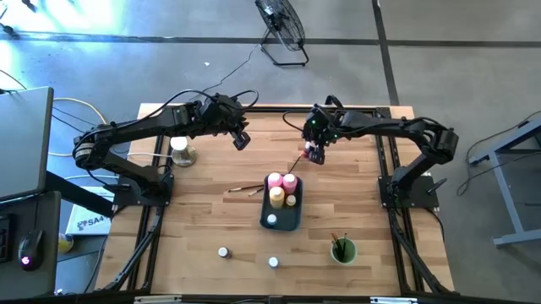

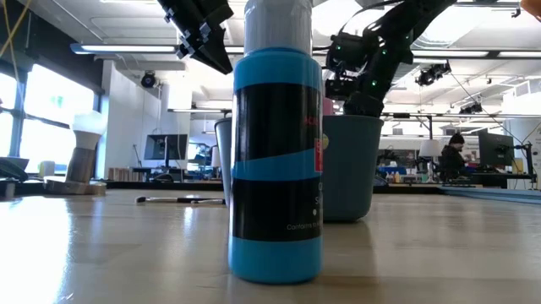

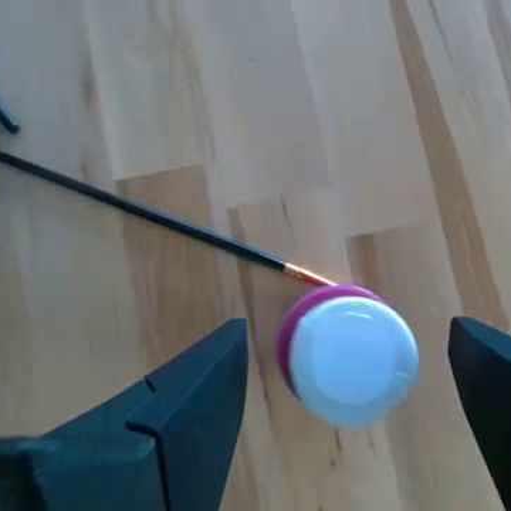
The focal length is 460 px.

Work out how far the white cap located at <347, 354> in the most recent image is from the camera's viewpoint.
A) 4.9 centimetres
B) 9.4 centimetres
B
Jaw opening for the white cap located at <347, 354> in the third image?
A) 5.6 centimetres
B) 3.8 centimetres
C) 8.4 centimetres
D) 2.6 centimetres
D
